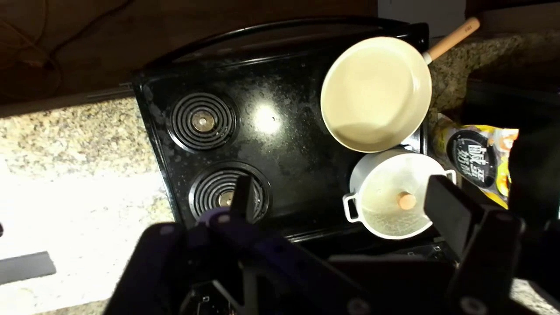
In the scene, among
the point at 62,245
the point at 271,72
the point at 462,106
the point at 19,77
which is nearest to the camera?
the point at 271,72

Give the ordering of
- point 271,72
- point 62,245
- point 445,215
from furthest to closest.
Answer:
point 62,245
point 271,72
point 445,215

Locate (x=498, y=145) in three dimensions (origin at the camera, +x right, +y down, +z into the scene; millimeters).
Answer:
(500, -31, 744)

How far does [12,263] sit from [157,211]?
352 mm

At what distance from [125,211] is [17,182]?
0.22 meters

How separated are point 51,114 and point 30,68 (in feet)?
3.50

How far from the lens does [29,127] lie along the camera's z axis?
0.65 metres

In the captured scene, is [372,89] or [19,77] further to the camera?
[19,77]

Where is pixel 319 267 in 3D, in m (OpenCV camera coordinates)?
(0.010, 0.029, 0.086)

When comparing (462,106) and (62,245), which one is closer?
(62,245)

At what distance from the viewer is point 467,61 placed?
0.84m

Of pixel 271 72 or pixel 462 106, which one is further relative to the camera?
pixel 462 106

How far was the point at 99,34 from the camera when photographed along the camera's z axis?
1424 millimetres

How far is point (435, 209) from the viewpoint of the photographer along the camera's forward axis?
153mm

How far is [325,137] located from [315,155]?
48 millimetres

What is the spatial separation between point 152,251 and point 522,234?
0.12m

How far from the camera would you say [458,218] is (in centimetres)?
13.3

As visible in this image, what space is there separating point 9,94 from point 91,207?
46.01 inches

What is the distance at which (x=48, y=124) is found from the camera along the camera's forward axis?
2.156ft

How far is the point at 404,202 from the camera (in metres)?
0.75

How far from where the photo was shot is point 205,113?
2.194 feet

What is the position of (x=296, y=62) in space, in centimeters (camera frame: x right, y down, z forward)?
(2.9, -19.9, 66.6)

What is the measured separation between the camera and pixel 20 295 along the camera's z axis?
78.1 centimetres
